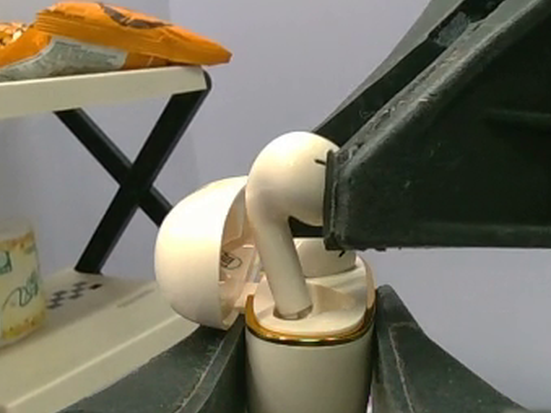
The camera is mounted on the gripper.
- Tell me the distance between pixel (160, 365) and pixel (200, 7). (Unit: centimetres)
- 85.4 cm.
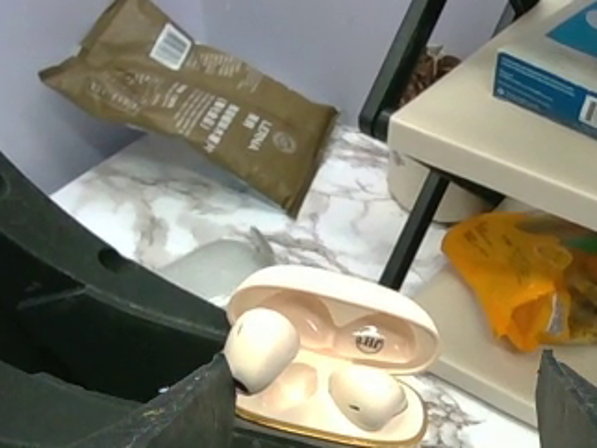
- Tell me the distance between pixel (69, 408) and pixel (169, 339). (Unit: centimetres)
- 3.6 cm.
